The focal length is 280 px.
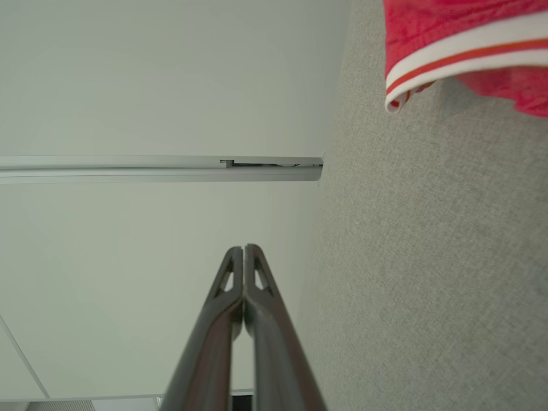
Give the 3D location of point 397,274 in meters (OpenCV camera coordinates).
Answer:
(0.100, 0.056, 0.243)

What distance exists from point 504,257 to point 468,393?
83mm

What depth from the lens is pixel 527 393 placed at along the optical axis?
5.30 inches

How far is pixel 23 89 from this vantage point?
0.476m

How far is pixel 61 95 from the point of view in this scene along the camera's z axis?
494mm

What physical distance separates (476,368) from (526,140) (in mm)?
121

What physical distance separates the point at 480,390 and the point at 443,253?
0.250ft

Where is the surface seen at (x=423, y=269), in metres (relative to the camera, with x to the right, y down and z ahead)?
(0.104, 0.045, 0.209)

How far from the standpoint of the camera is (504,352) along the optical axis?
0.483 feet

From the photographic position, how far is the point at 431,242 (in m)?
0.202

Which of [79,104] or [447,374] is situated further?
[79,104]

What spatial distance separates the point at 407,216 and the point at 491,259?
0.080m

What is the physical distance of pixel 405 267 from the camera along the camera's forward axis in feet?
0.760

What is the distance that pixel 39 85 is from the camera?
1.569ft

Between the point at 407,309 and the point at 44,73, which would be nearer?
the point at 407,309

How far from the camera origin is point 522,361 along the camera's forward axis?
138 mm

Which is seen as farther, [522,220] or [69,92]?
[69,92]

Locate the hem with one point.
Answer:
(491, 35)
